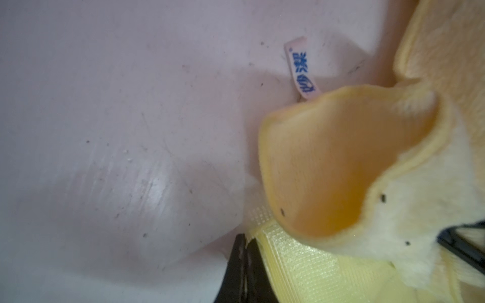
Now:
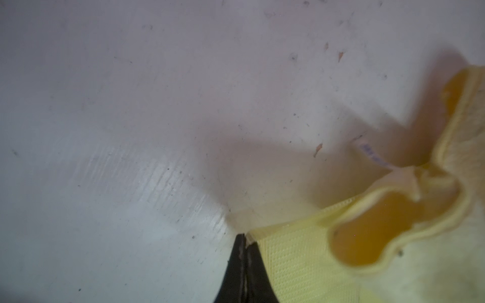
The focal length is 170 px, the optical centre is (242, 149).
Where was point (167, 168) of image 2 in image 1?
[86, 140]
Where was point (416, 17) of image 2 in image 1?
out of view
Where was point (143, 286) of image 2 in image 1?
out of view
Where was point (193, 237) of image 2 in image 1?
[146, 235]
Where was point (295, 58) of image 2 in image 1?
out of view
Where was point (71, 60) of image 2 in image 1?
out of view
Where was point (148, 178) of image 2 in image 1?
[59, 159]
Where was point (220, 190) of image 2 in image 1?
[172, 164]
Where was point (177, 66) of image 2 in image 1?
out of view
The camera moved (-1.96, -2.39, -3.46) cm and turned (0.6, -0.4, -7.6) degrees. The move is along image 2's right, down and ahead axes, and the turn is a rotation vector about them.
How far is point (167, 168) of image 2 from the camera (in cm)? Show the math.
Match in image 1: (86, 140)
Lens distortion: small
Without the rotation = (86, 140) rotated by (-0.6, 0.4, 7.6) degrees = (91, 122)
Shift in x = 91 − 167 = -76 px
Pixels from centre = 91 − 242 = -151 px
Depth = (focal length × move right − pixels from centre × move ahead) / shift = (170 × (-1.96) − (-151) × (-3.46)) / (-76) = (-333.2 − 522.46) / (-76) = -855.66 / (-76) = 11.3 cm
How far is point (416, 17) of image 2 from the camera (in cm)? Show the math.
Match in image 1: out of view, so can't triangulate
Estimated depth ≈ 11.8 cm
